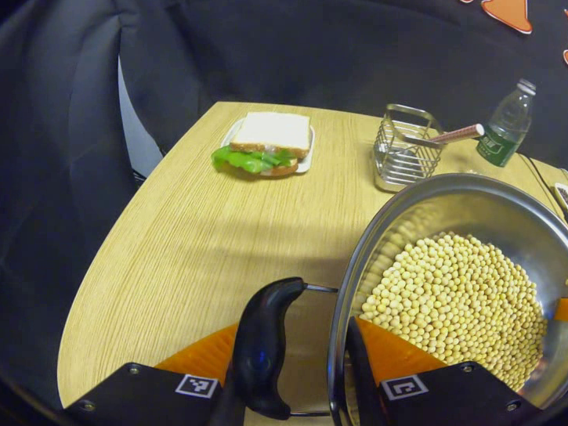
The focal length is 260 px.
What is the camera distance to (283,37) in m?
0.410

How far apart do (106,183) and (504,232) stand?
0.752m

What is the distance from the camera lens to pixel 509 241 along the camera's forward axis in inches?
7.05

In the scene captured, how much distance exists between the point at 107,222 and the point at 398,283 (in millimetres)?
676

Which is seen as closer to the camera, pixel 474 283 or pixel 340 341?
pixel 340 341

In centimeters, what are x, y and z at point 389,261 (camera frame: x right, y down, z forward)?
(8.4, 4.5, 18.5)

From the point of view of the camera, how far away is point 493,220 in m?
0.180

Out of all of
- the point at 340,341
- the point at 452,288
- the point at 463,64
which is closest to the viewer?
the point at 340,341

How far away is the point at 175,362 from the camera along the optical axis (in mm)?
81

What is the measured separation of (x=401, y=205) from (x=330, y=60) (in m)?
0.457

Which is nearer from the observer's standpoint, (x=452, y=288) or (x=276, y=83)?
(x=452, y=288)

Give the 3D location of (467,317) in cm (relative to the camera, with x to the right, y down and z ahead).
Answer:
(15.0, 10.1, 15.0)

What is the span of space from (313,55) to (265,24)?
134 millimetres

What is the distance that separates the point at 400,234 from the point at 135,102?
707 mm

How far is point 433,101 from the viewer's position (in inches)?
17.31

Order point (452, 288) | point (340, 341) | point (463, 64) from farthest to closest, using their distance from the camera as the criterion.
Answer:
point (463, 64) > point (452, 288) > point (340, 341)

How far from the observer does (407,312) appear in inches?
6.22

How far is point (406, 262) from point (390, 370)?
127mm

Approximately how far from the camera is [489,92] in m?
0.366

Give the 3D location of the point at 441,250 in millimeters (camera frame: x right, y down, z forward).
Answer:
(140, 39, 190)

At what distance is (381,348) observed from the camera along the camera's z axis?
95 mm

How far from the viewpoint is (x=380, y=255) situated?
0.573 feet
